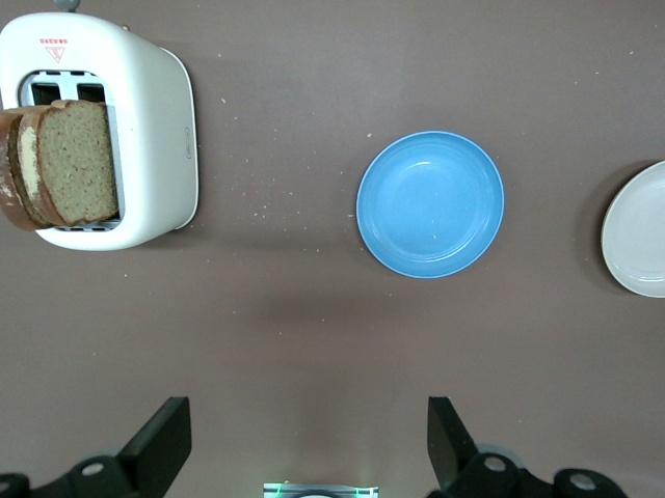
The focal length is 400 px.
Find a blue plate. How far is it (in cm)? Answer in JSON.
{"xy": [430, 194], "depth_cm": 55.1}
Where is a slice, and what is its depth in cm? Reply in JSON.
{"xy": [65, 158], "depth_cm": 34.1}
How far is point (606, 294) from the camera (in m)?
0.596
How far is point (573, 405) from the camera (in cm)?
64.4
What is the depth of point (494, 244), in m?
0.576
